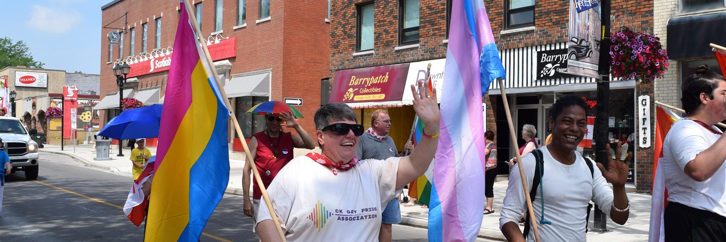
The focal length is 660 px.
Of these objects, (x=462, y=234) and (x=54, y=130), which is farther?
(x=54, y=130)

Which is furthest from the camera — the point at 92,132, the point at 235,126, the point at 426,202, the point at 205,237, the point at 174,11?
the point at 92,132

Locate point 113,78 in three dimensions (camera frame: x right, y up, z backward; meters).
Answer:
(-16.23, 2.77, -43.03)

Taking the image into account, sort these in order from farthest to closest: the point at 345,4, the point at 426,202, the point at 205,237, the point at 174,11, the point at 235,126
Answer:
the point at 174,11 > the point at 345,4 > the point at 205,237 > the point at 426,202 > the point at 235,126

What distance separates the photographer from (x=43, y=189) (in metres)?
16.8

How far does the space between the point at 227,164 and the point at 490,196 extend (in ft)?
28.3

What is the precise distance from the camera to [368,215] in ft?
10.4

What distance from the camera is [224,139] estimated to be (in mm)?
4136

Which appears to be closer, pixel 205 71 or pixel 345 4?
pixel 205 71

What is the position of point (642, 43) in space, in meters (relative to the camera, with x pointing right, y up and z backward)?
(4.32, 1.20, -10.08)

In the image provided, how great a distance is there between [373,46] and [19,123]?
1146 cm

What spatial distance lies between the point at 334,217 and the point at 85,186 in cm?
1647

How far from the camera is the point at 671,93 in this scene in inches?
543

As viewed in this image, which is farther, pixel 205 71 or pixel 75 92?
pixel 75 92

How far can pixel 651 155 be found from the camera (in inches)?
560

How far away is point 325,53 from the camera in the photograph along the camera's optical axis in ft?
90.9

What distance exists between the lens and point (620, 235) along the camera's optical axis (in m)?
9.40

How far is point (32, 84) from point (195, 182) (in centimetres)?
8133

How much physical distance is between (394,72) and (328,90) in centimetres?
442

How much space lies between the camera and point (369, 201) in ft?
10.5

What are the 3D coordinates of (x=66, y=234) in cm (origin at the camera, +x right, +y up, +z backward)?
(-442, -169, -985)

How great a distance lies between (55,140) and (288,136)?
52.9 m

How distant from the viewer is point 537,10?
16.7 metres
